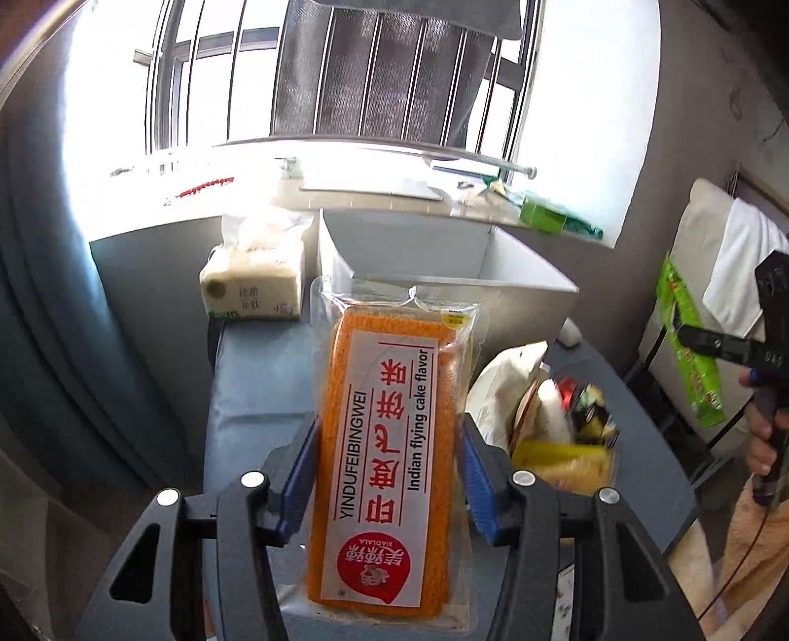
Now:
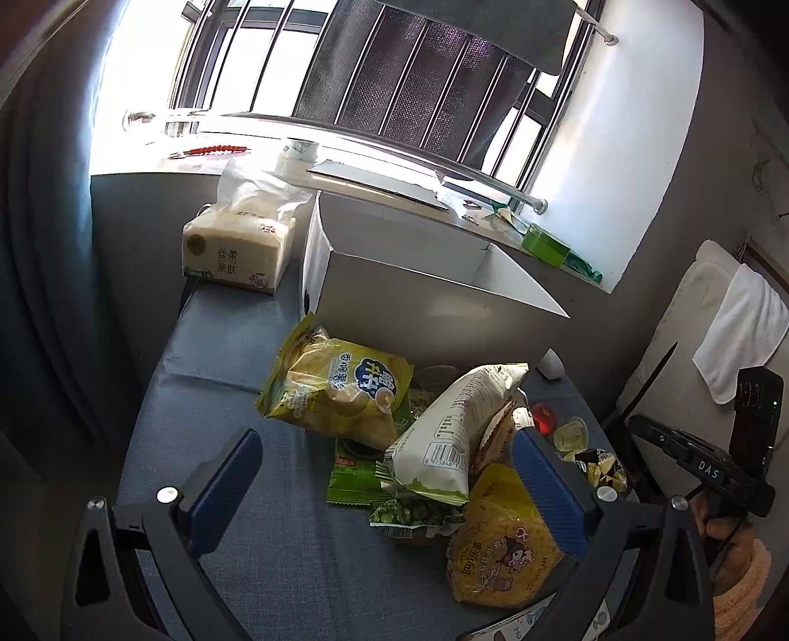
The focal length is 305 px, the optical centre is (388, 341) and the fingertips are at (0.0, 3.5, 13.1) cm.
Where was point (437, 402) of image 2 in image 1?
[471, 394]
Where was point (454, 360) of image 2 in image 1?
[480, 348]
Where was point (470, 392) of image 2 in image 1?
[499, 382]
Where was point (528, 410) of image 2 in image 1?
[554, 382]
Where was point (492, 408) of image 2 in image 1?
[520, 391]
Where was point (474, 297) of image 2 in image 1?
[489, 288]
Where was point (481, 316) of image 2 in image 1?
[498, 303]
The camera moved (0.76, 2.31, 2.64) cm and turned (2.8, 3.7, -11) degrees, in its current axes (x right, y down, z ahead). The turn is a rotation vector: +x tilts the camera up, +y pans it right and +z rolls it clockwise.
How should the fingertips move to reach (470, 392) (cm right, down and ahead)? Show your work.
Match in image 1: (499, 382)
Lens distortion: too large to triangulate
Depth by eye: about 21.3 cm
Right of the camera: about 5.9 cm
Down from the camera: about 3.7 cm
From the fingertips = (right, down, depth) - fingertips = (5.9, 3.7, 21.3) - (0.0, 3.5, 13.1) = (5.9, 0.2, 8.2) cm
Is that point where the fingertips would close? no
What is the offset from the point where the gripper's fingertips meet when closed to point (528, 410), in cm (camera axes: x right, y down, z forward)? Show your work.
Match in image 1: (554, 382)
Lens distortion: too large to triangulate
Depth by eye: about 27.7 cm
Right of the camera: about 14.1 cm
Down from the camera: about 7.0 cm
From the fingertips = (right, down, depth) - fingertips = (14.1, 7.0, 27.7) - (0.0, 3.5, 13.1) = (14.1, 3.5, 14.6) cm
Is that point where the fingertips would close? no
